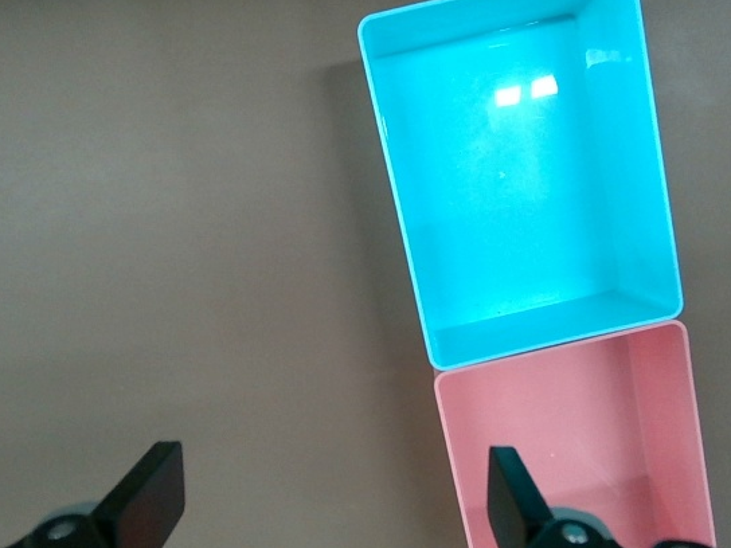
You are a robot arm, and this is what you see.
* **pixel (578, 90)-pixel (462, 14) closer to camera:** Pixel (462, 14).
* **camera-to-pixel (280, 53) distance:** 0.53 m.
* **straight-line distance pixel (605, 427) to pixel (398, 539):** 0.28 m.
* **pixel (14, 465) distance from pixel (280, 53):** 0.55 m.
